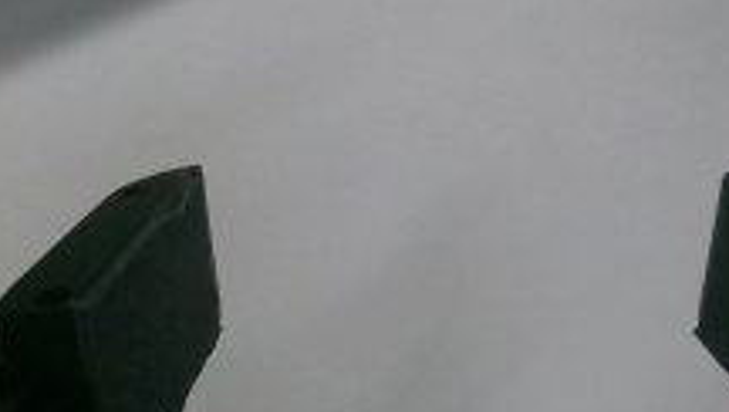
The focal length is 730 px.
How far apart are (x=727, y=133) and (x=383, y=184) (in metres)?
0.112

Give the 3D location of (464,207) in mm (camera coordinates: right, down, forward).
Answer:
(27, 0, 195)

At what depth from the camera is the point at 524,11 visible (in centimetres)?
24.0

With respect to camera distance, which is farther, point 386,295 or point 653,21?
point 653,21

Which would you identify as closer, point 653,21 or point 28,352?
point 28,352

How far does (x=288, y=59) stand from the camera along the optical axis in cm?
21.6

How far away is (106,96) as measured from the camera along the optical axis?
0.201 m

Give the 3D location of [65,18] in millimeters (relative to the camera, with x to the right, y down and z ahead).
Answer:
(-84, -53, 214)

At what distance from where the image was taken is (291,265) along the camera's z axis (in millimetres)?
180

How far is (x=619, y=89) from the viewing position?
22.6 cm

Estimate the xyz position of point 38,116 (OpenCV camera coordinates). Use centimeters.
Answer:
(-8.4, -2.3, 19.5)

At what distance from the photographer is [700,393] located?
17.4 centimetres

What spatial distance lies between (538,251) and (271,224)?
70 millimetres

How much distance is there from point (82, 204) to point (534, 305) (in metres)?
0.114

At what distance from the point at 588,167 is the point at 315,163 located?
7.9 centimetres

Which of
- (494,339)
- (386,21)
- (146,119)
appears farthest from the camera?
(386,21)

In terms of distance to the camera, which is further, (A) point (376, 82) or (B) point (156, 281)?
(A) point (376, 82)

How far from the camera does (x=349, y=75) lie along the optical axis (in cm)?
21.5

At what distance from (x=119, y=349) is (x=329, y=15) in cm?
16.6

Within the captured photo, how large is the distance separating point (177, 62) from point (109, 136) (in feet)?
0.101

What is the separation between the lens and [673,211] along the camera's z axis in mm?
203

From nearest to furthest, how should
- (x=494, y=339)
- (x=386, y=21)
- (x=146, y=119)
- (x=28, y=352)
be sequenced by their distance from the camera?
(x=28, y=352)
(x=494, y=339)
(x=146, y=119)
(x=386, y=21)

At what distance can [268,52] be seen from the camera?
0.216m
